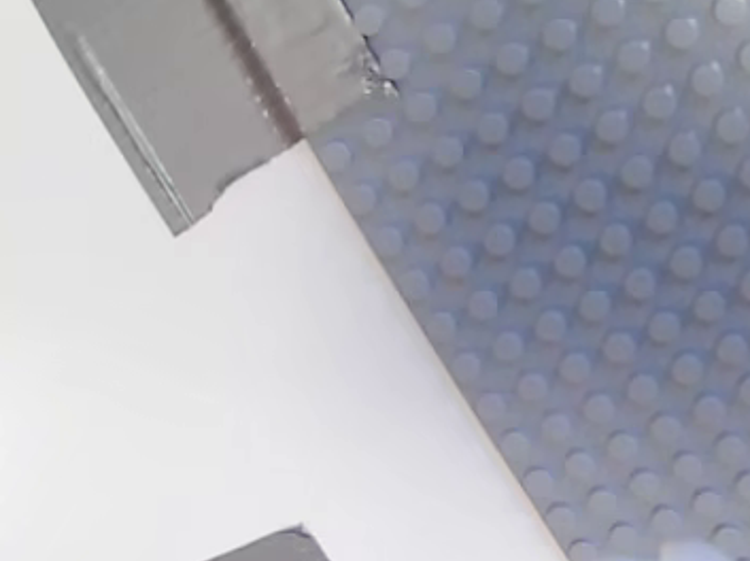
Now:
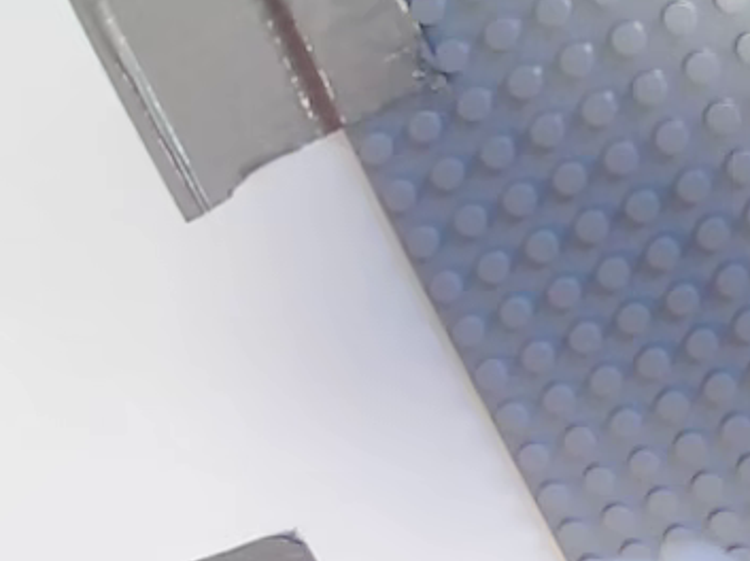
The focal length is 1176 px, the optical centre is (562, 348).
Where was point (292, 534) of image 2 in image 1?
[299, 528]
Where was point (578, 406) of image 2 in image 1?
[554, 394]
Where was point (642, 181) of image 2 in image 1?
[589, 172]
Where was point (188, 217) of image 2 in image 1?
[174, 231]
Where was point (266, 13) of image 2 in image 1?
[226, 37]
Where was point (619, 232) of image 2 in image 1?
[572, 223]
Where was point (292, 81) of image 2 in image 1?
[255, 99]
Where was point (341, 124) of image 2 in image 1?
[302, 135]
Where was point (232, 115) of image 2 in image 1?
[205, 135]
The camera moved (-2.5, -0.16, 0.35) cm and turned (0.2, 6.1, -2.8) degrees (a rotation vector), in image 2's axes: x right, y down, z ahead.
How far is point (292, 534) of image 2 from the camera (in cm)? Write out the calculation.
In image 1: (299, 528)
Lens distortion: too large to triangulate
Estimated depth ≈ 20.2 cm
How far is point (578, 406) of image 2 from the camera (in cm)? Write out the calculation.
In image 1: (554, 394)
Lens distortion: small
Without the rotation = (554, 394) rotated by (-0.2, -6.1, 2.8) degrees = (426, 395)
Shift in x = 426 - 578 = -152 px
Pixels from centre = 426 - 562 = -136 px
Depth = (focal length * move right - pixels from centre * move ahead) / shift = (1176 * (-2.5) - (-136) * 0.35) / (-152) = (-2940 - (-47.6)) / (-152) = -2892.4 / (-152) = 19.0 cm
